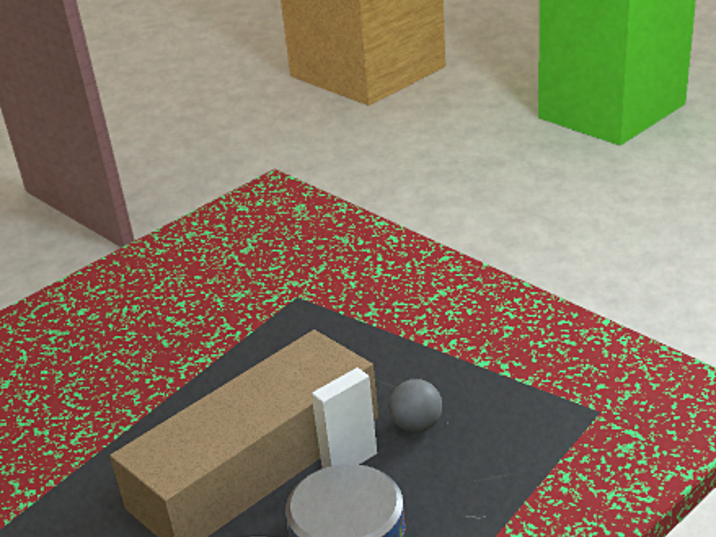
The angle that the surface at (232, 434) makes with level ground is 0°.
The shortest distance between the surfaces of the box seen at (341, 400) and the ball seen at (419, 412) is 24 millimeters.
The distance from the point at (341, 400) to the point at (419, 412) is 76 millimeters.
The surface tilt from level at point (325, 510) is 0°.
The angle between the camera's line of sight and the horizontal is 33°.
